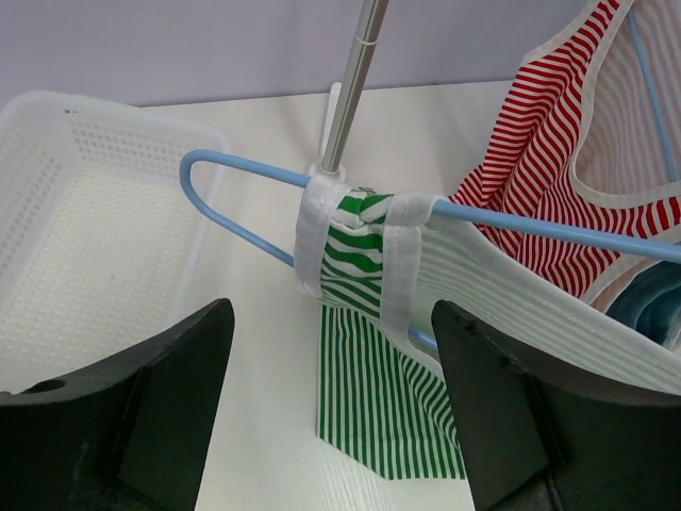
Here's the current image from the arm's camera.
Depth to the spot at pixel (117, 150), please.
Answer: about 54 cm
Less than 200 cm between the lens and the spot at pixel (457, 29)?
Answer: yes
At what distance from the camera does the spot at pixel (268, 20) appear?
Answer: about 56 cm
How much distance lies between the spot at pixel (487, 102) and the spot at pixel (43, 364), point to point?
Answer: about 79 cm
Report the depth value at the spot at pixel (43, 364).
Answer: about 46 cm
